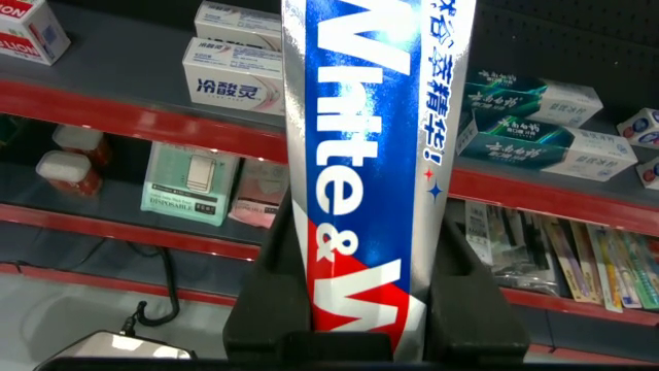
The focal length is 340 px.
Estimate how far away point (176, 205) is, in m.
0.732
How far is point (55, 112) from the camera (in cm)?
38.2
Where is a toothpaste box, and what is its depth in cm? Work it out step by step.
Position in the image: (232, 71)
Edge pixels: (230, 108), (240, 46)
Size in pixels = √((240 − 230)² + (108 − 46)²) = 63 px
True size ≈ 6.8 cm
Depth = focal length × true size ÷ size in pixels = 340 × 6.8 ÷ 63 = 36.7 cm
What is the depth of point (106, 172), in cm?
76.5
